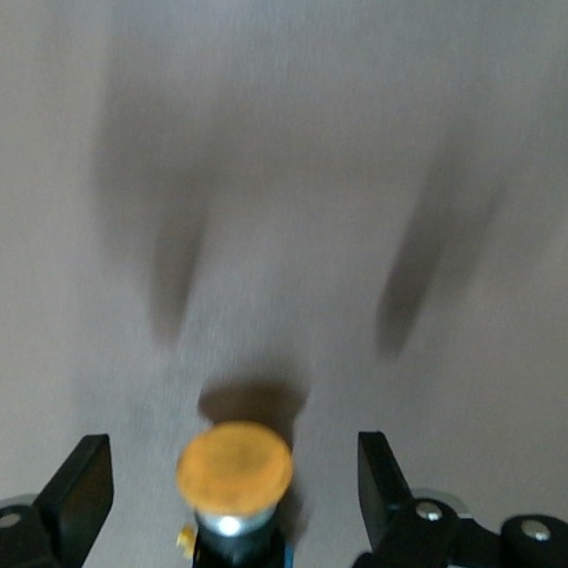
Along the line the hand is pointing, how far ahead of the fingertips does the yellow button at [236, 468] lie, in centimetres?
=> About 0.9 centimetres.
